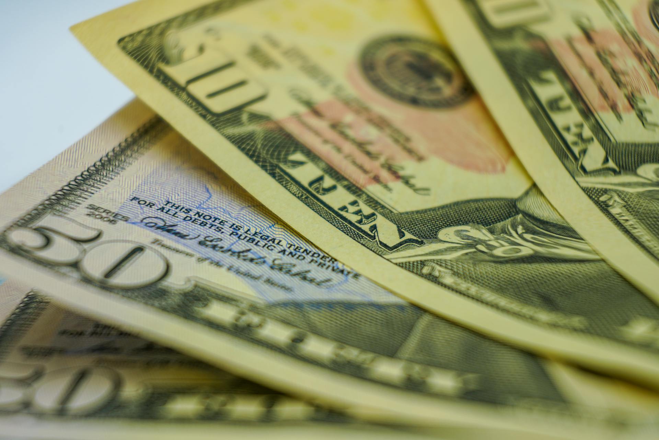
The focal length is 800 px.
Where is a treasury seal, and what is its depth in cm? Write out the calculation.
Location: (414, 72)
Edge pixels: (362, 52), (472, 93)
Span in the image = √((472 − 362)² + (93 − 52)²) = 117 px
Physical span ≈ 1.7 cm
Depth = focal length × physical span ÷ span in the image = 800 × 1.7 ÷ 117 = 11.6 cm
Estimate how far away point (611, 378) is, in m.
0.076
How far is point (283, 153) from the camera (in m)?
0.097
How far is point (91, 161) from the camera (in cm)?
9.3
